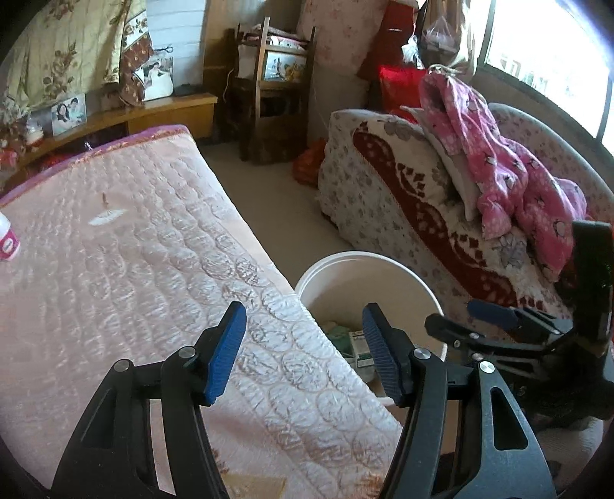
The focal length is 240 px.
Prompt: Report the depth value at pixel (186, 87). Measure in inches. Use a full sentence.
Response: From where the picture was taken, pixel (186, 87) is about 44.1 in away.

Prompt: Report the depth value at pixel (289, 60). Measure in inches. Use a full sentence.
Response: From where the picture was taken, pixel (289, 60) is about 40.7 in away.

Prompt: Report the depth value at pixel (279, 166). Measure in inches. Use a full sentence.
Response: From where the picture was taken, pixel (279, 166) is about 53.9 in away.

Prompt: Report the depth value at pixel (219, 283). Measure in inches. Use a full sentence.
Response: From where the picture was taken, pixel (219, 283) is about 9.1 in away.

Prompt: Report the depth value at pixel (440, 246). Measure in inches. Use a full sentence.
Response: From where the picture was taken, pixel (440, 246) is about 21.1 in away.

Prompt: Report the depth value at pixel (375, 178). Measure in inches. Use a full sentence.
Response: From where the picture was taken, pixel (375, 178) is about 27.3 in away.

